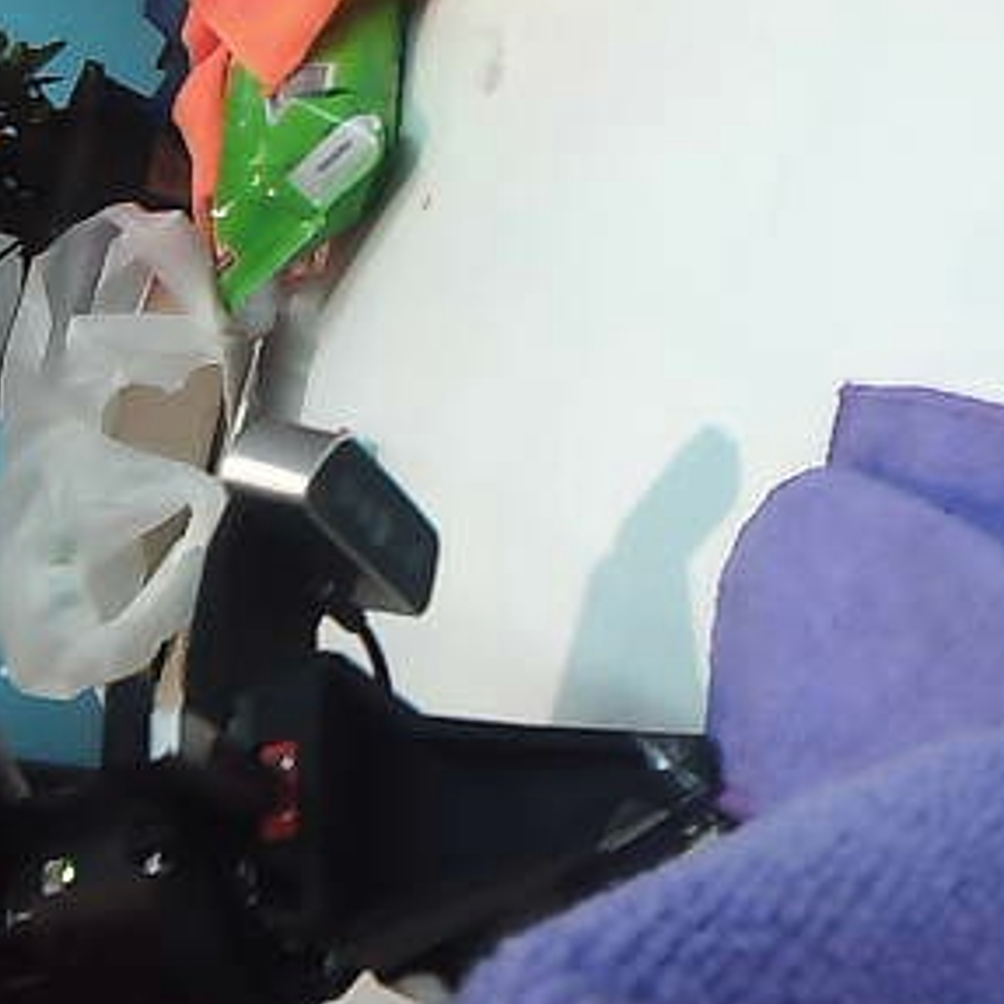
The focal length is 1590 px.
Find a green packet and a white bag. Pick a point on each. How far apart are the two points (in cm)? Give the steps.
Green packet: at (309, 145), depth: about 72.0 cm
White bag: at (85, 617), depth: about 78.0 cm
Offset in the image plane: about 25.3 cm
Depth offset = 78.0 - 72.0 = 6.0 cm
Straight-line distance = sqrt(offset in the image plane^2 + depth offset^2) = sqrt(25.3^2 + 6.0^2) = 26.0 cm
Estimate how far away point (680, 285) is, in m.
0.47
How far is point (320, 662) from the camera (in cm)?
32.4
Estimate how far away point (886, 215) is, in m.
0.39
